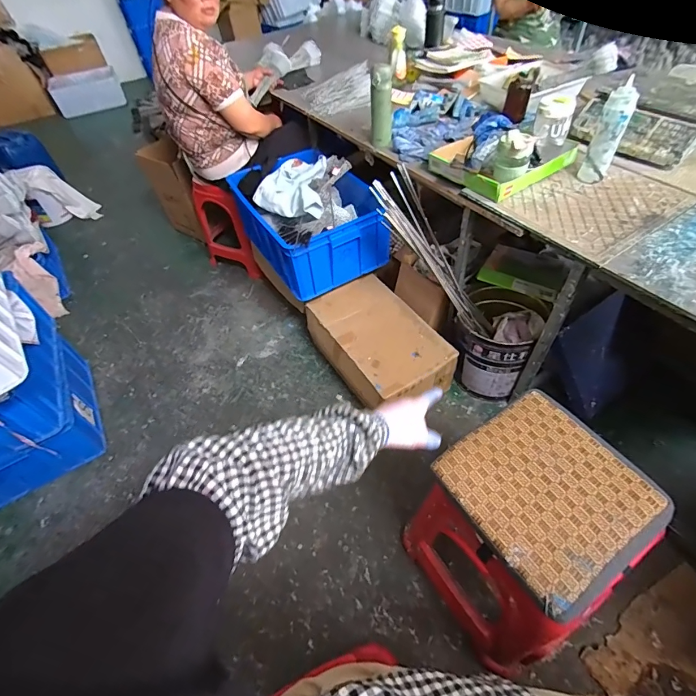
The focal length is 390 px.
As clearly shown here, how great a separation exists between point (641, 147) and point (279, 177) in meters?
1.025

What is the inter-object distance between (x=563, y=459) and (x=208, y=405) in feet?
3.901

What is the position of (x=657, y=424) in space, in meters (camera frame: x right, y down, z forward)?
(0.980, 0.241, 1.227)

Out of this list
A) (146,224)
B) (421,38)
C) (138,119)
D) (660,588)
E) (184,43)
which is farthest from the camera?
(146,224)

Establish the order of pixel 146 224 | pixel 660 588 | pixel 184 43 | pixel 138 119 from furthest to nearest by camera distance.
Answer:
pixel 146 224 → pixel 138 119 → pixel 184 43 → pixel 660 588

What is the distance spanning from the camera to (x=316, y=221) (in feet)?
3.971

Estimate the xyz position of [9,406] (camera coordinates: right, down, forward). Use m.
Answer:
(-0.885, 0.153, 1.011)

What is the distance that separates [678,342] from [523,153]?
2.808 feet

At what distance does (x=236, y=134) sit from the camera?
1397 millimetres

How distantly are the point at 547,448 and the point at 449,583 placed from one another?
433mm

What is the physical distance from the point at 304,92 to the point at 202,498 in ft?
5.266

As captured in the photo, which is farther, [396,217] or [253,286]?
[253,286]

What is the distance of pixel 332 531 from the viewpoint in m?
1.141

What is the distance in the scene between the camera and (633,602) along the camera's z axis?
0.968m

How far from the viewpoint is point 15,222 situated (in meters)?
1.620

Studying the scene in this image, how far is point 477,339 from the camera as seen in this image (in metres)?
1.185

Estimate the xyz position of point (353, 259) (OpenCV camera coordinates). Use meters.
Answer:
(0.020, -0.305, 1.331)

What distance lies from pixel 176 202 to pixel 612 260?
1788mm

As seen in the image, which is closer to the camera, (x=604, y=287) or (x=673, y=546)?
(x=673, y=546)

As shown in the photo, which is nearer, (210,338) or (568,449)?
(568,449)

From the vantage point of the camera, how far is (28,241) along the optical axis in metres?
1.636

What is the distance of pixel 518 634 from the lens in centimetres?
71.9

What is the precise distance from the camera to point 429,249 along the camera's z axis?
1.171 metres
